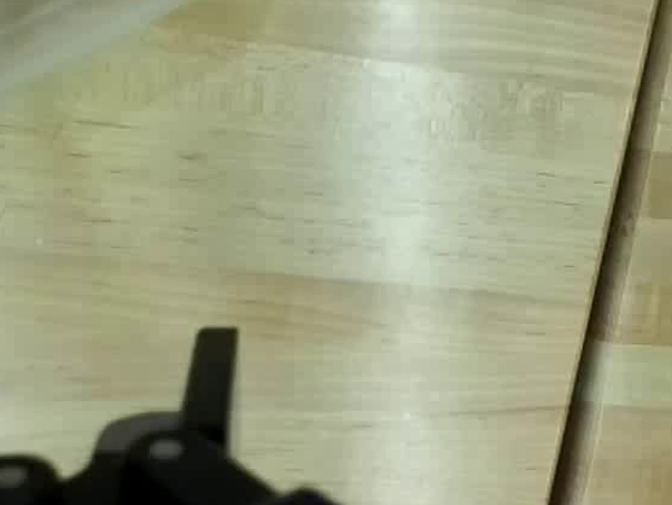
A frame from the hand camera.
Prompt: what is distance between the spot at 170,290 and the spot at 54,401
Options: 6 mm | 55 mm | 13 mm | 27 mm
Response: 55 mm

Prompt: The spot at 101,400 closer than 400 mm to the lens?
Options: No | Yes
Response: Yes

Prompt: At what distance from the camera does the spot at 378,39 appear?
Options: 145 mm | 210 mm | 305 mm | 444 mm
Response: 305 mm

Prompt: How far is the spot at 498,479 away from the spot at 378,39?
Options: 345 mm | 181 mm | 657 mm | 95 mm
Response: 181 mm

Prompt: Find the distance between the spot at 170,290 and the camera.
Options: 109 mm | 306 mm | 183 mm | 511 mm
Response: 306 mm

Prompt: how far away is the spot at 70,411 from the camera in this shot
Options: 306 mm | 487 mm | 192 mm
Response: 306 mm

Prompt: Estimate the distance between the camera and the spot at 498,479.
Options: 669 mm | 359 mm
Response: 359 mm

Prompt: Of the spot at 54,401 and the spot at 80,488, is the latter farther from the camera?
Options: Yes | No
Response: No

